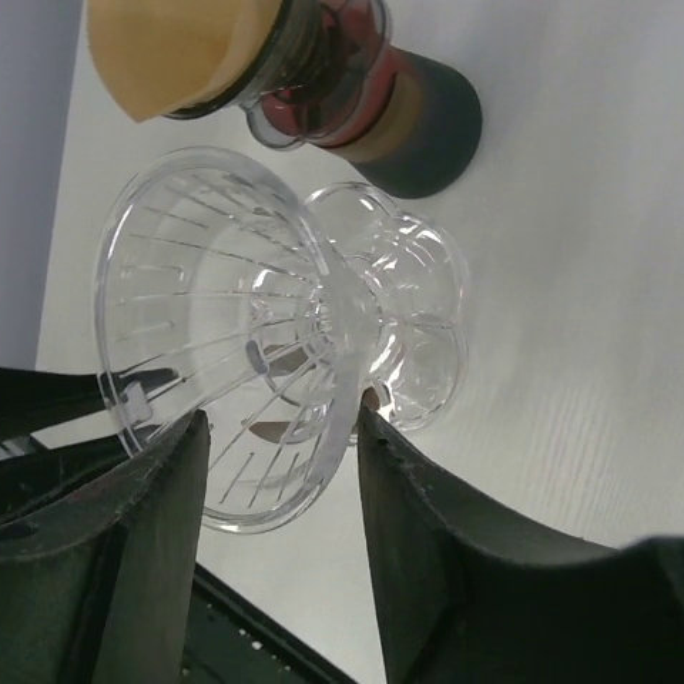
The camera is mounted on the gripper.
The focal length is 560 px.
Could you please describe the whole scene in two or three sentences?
A clear, ribbed cone with a scalloped base is between the dark fingers of a gripper, above a pale surface. Near the top, there is a second item with a tan paper piece, a reddish see-through part and a dark rounded end. A greyish area is visible at the upper left.
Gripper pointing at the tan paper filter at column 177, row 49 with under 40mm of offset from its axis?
No
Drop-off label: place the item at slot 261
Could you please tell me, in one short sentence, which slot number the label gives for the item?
The label gives slot 261.
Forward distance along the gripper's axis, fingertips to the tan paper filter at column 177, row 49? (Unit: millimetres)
135mm
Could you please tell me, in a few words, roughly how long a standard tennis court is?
About 23.8 metres (78 feet)
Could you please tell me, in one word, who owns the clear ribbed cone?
Unknown
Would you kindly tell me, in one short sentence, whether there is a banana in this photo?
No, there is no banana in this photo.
